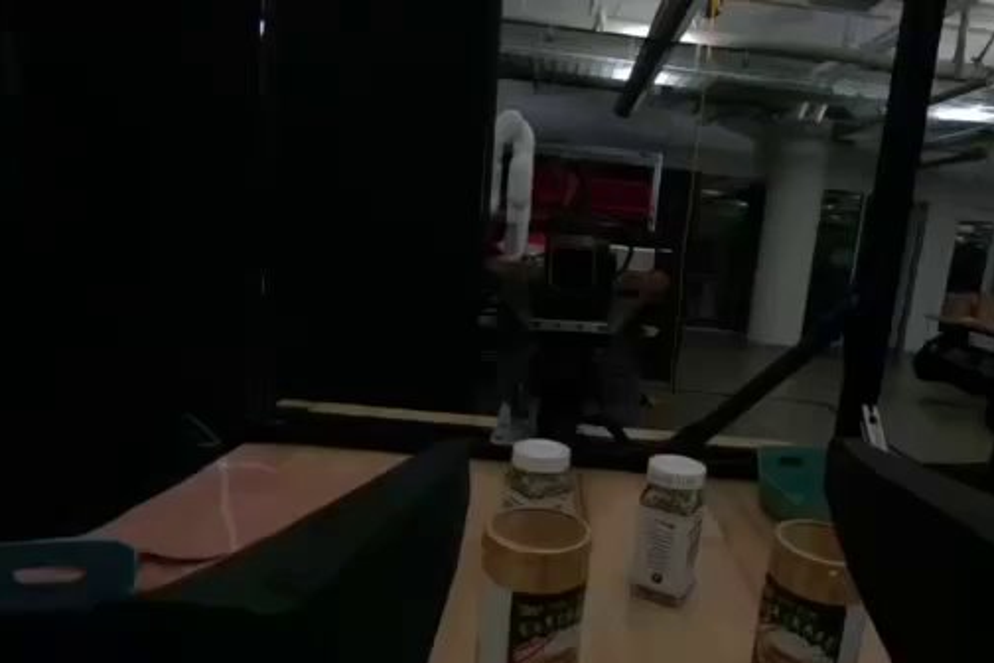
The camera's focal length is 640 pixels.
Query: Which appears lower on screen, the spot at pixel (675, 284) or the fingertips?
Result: The fingertips.
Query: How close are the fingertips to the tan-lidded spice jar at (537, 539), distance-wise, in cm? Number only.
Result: 25.4
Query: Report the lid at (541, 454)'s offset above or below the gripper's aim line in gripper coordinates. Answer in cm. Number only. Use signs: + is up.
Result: -17.6
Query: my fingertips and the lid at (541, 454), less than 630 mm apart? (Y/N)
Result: Y.
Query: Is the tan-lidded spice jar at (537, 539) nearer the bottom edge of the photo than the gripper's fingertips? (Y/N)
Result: Y.
